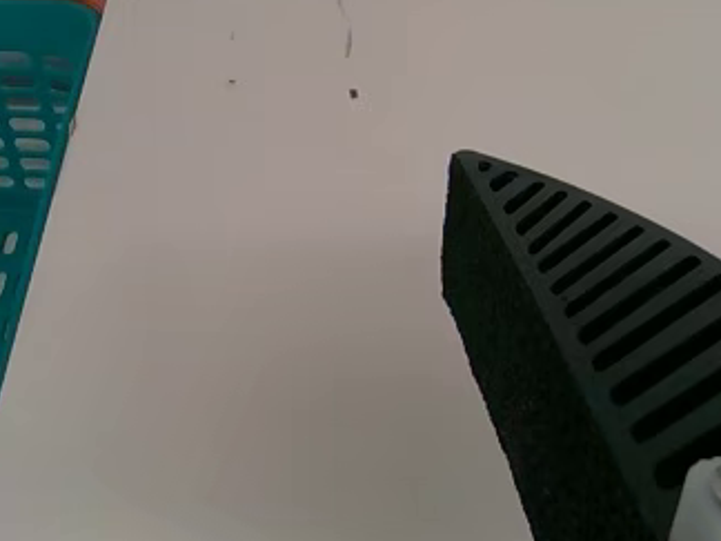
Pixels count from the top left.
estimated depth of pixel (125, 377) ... 0.32 meters
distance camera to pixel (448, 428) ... 0.32 meters
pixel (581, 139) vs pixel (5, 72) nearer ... pixel (581, 139)
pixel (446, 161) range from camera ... 0.39 meters
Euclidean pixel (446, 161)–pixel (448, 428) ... 0.13 meters
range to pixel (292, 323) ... 0.34 meters
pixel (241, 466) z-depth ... 0.31 meters
